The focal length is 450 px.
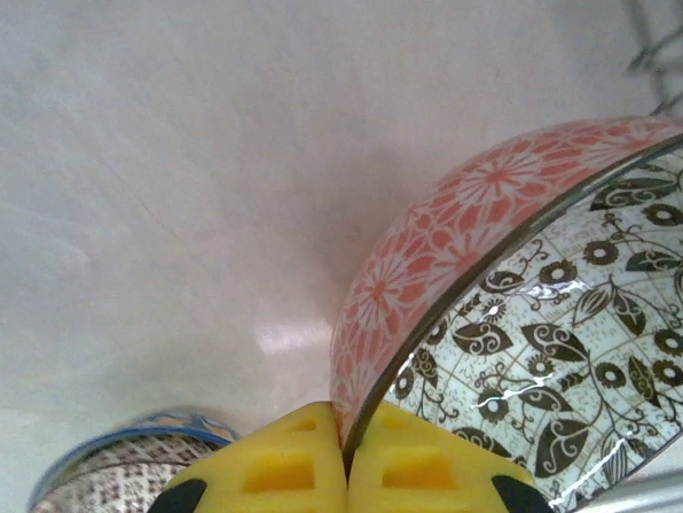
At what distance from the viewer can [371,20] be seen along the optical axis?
0.216 metres

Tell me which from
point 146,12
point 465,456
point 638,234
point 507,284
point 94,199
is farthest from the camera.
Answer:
point 94,199

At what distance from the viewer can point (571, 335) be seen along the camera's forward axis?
145 mm

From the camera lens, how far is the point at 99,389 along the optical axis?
25.2 cm

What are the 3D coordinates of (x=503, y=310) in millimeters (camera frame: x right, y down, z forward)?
(54, 18, 150)

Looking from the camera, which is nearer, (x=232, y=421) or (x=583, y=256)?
(x=583, y=256)

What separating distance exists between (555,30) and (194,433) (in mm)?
270

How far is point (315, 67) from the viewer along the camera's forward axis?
218 millimetres

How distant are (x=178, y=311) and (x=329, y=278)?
0.085 m

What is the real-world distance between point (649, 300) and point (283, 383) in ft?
0.648

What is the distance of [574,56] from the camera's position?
0.237 meters

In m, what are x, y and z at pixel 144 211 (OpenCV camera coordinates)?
(-0.099, -0.023, 0.227)

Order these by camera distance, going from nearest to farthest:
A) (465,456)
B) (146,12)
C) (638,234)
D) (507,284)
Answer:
1. (465,456)
2. (638,234)
3. (507,284)
4. (146,12)

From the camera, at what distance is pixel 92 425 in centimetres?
25.8

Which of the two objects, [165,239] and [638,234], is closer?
[638,234]

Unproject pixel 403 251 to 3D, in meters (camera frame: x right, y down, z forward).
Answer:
(0.011, -0.001, 0.083)

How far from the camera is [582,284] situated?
142 mm

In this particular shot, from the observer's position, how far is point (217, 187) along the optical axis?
229mm

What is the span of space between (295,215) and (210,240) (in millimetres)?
46

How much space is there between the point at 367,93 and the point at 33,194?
0.170 meters

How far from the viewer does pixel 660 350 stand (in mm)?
134

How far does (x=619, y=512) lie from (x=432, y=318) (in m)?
0.397

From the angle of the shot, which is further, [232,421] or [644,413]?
[232,421]
